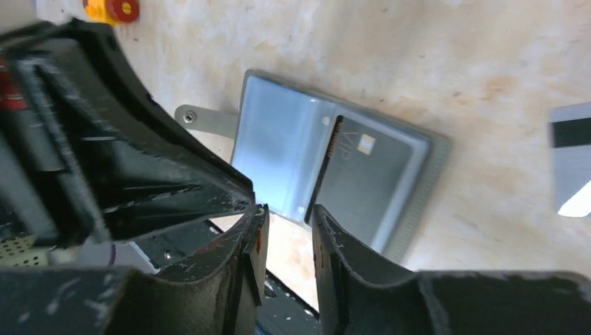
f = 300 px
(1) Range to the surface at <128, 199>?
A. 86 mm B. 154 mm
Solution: B
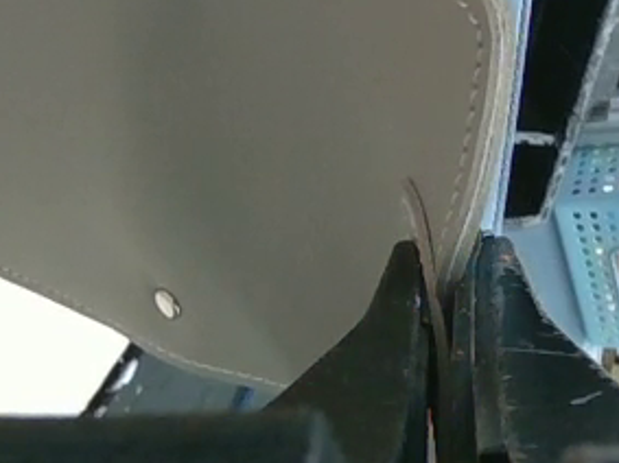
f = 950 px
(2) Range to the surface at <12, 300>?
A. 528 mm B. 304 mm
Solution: B
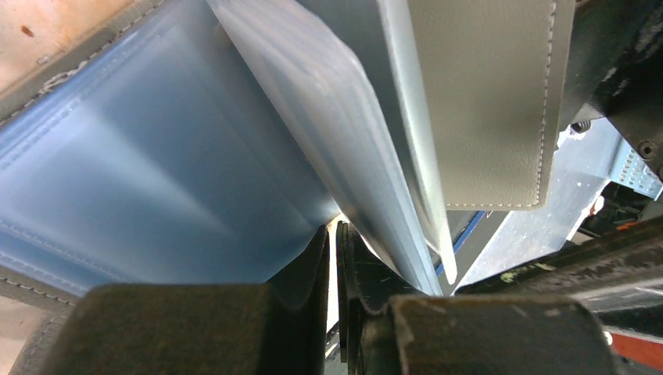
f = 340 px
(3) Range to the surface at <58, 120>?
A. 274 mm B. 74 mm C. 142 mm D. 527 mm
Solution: B
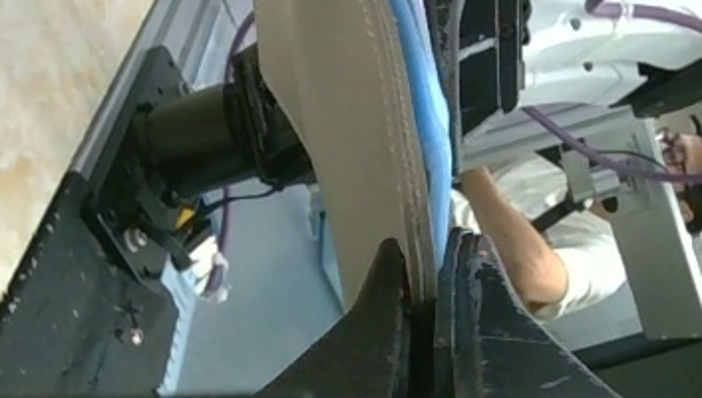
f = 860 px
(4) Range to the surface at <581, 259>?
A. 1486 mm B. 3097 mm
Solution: A
